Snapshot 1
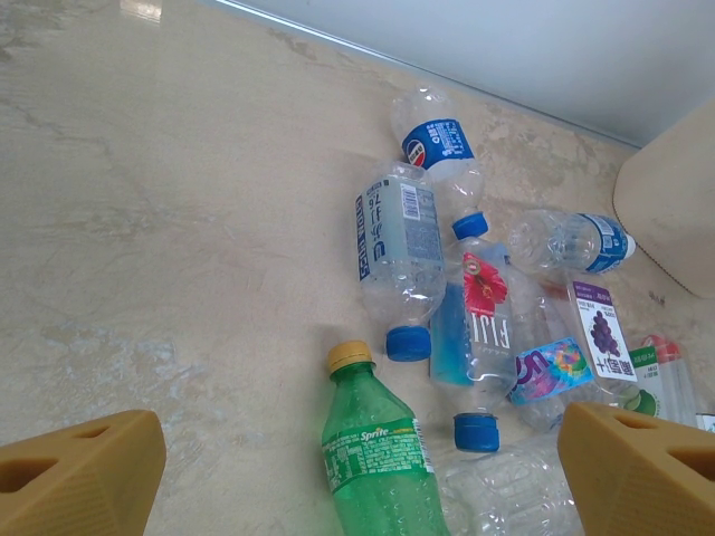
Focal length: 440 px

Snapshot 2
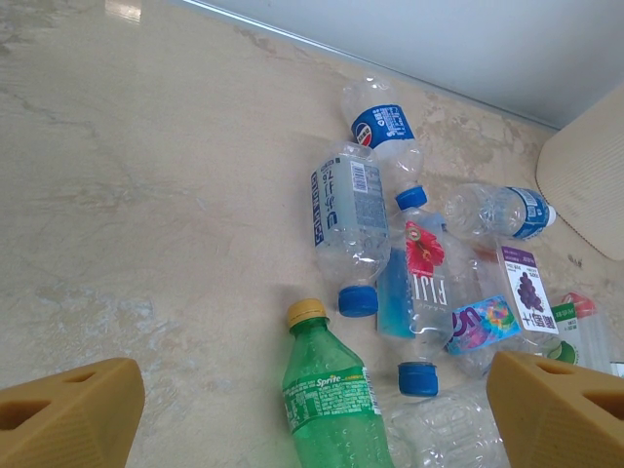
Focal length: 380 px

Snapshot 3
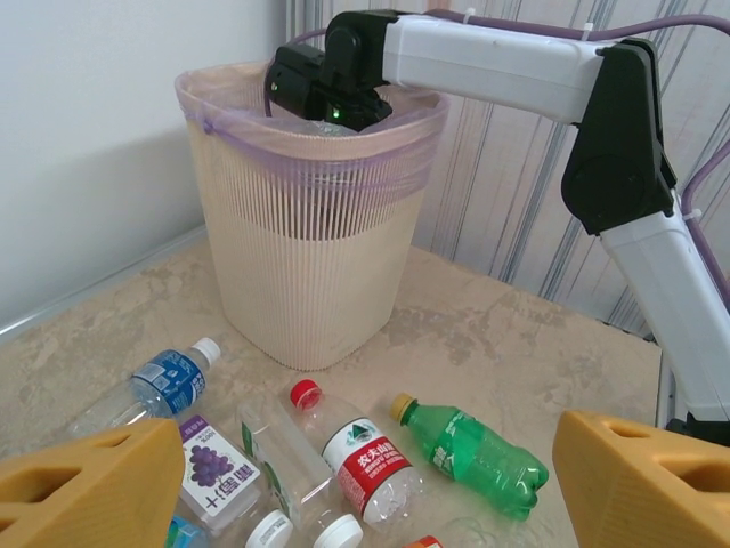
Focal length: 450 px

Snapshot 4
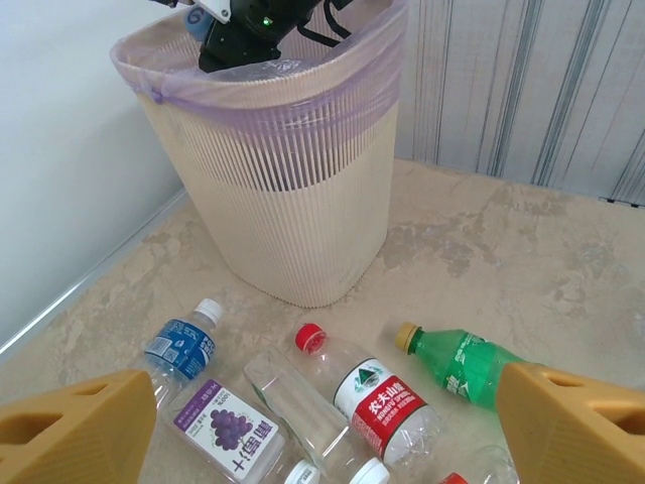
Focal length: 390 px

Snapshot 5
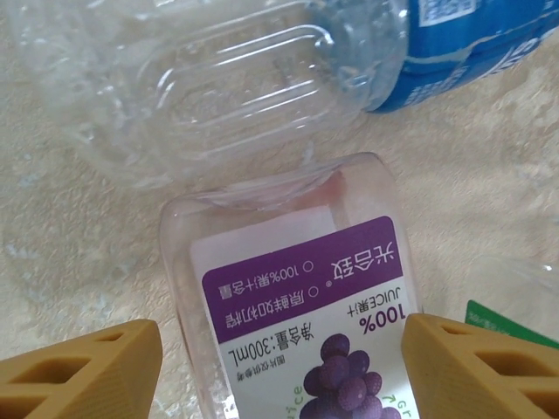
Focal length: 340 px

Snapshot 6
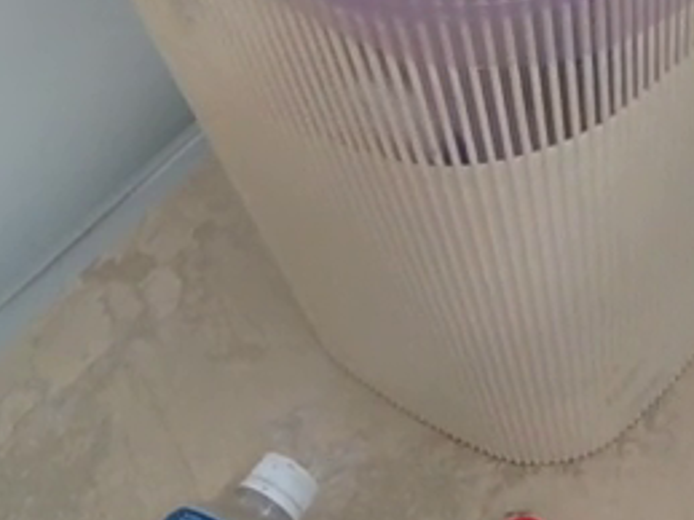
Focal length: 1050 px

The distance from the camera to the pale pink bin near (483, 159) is 13 inches.
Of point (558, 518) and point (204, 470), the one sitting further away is point (204, 470).
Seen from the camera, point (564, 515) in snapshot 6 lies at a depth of 18 inches.
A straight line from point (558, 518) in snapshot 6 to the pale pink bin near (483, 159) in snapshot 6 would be 8 inches long.
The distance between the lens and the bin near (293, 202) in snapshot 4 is 14 inches.
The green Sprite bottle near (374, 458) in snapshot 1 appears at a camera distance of 10 inches.
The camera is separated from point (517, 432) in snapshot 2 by 3 inches.
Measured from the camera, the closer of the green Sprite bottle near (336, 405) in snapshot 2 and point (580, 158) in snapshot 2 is the green Sprite bottle near (336, 405) in snapshot 2.
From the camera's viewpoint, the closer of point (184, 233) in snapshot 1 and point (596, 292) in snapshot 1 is point (184, 233) in snapshot 1.
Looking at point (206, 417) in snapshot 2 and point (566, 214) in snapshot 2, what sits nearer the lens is point (206, 417) in snapshot 2.
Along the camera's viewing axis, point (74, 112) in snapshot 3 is 24 inches out.
